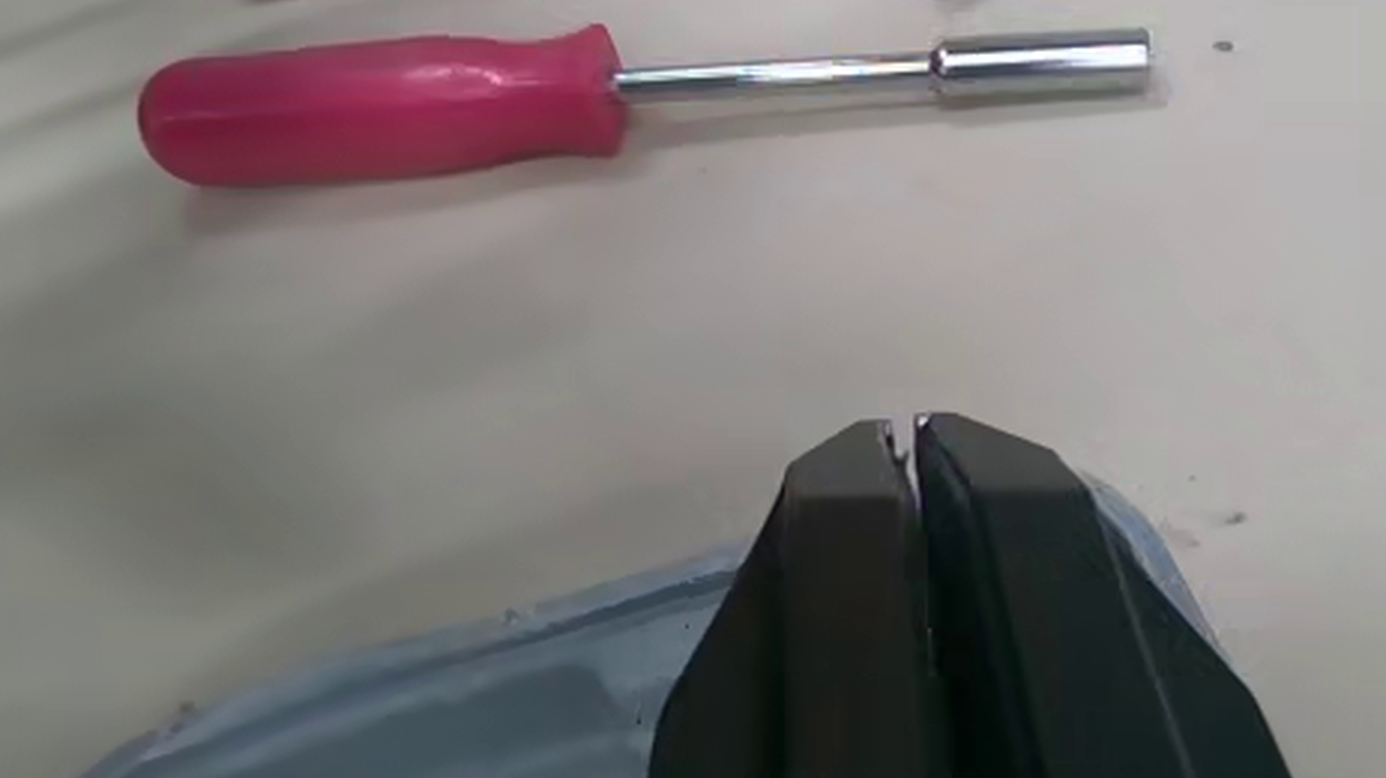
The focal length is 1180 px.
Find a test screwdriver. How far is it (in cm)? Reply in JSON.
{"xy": [408, 103], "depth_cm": 21.1}
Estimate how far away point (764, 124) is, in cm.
21.7
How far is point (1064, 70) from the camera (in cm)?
20.4
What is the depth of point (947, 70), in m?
0.206
